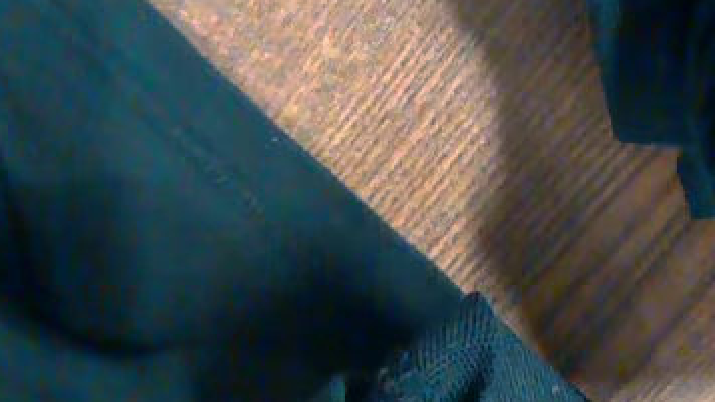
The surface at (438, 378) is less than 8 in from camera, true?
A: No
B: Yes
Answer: B
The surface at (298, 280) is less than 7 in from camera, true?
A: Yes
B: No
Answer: A
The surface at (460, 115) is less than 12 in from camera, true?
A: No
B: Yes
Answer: B
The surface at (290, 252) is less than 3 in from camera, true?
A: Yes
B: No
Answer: B
